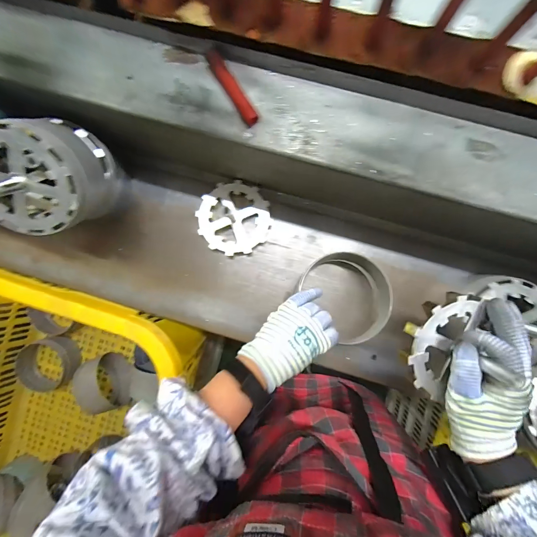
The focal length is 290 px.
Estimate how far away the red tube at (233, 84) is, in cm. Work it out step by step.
Endpoints: (208, 51), (255, 124)
Physical size ~ 9.6 cm
Size in pixels = sqrt((255 - 208)**2 + (124 - 51)**2) = 87 px
Distance from the camera = focal length * physical size / size in pixels = 290 * 9.6 / 87 = 32.0 cm
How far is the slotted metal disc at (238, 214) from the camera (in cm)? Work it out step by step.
Endpoints: (196, 218), (272, 218)
Physical size ~ 12.7 cm
Size in pixels = 272 - 196 = 76 px
Distance from the camera = focal length * physical size / size in pixels = 290 * 12.7 / 76 = 48.5 cm
